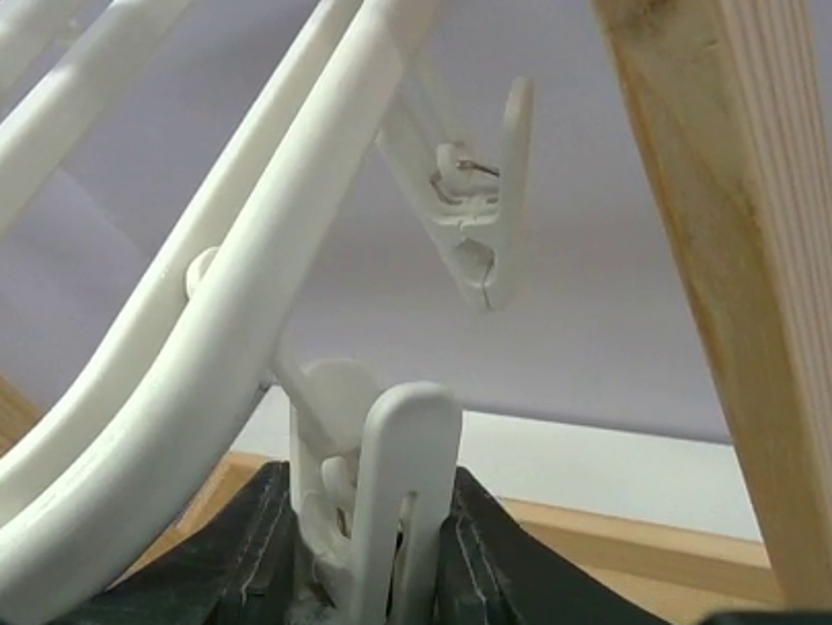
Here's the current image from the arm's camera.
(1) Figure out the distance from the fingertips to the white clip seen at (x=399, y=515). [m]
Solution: 0.038
